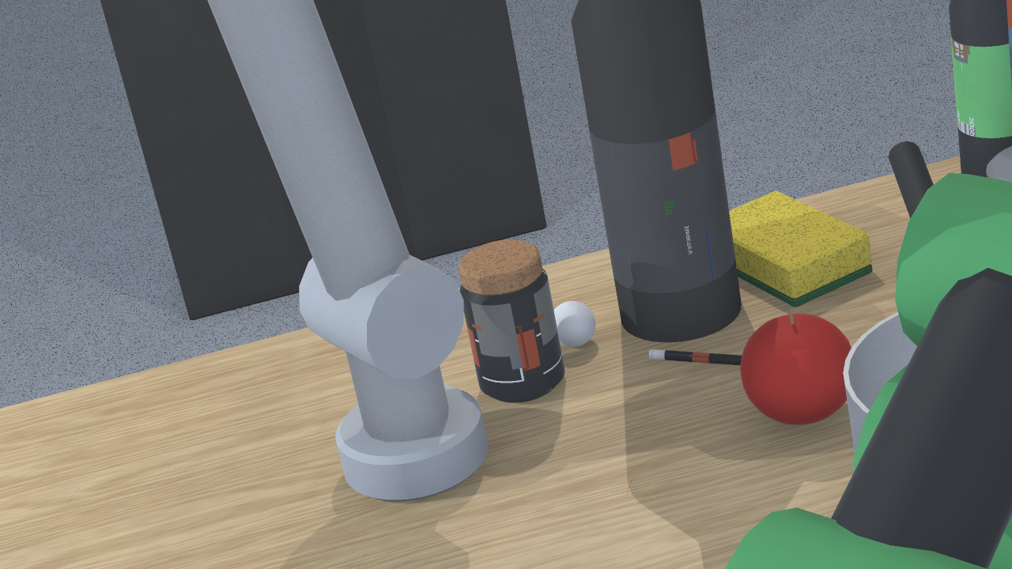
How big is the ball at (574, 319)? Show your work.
Actual size ≈ 3.2 cm
Edges: (571, 301), (580, 345)
Apparent size = √((580 - 571)² + (345 - 301)²) = 45 px
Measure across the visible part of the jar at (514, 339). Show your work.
Actual size ≈ 11.1 cm
Edges: (495, 241), (527, 400)
Apparent size = √((527 - 495)² + (400 - 241)²) = 162 px
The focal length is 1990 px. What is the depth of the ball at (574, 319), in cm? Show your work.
Depth = focal length × actual size / apparent size = 1990 × 3.2 / 45 = 141.5 cm
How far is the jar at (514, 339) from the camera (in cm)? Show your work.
Depth = focal length × actual size / apparent size = 1990 × 11.1 / 162 = 136.4 cm
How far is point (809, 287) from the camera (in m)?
1.42
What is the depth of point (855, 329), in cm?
138.0
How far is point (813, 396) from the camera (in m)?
1.25
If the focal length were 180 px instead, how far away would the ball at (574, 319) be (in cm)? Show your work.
Depth = focal length × actual size / apparent size = 180 × 3.2 / 45 = 12.8 cm
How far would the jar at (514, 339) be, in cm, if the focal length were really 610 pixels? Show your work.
Depth = focal length × actual size / apparent size = 610 × 11.1 / 162 = 41.8 cm
